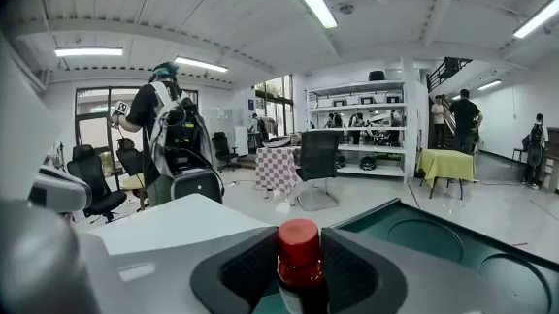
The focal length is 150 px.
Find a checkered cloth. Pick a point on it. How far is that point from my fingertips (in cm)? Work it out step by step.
Where the fingertips would meet: pixel (292, 228), depth ≈ 10.7 cm
Checkered cloth: pixel (276, 171), depth ≈ 196.9 cm
Ahead = object depth - fingertip depth = 196.9 - 10.7 = 186.2 cm
Right of the fingertips ≈ -33.2 cm
Down from the fingertips ≈ 10.9 cm
Distance = √(ahead² + right² + down²) = √(186.2² + (-33.2)² + 10.9²) = 189.5 cm
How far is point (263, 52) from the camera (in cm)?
292.4
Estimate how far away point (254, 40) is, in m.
2.390
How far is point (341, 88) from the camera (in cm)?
273.5
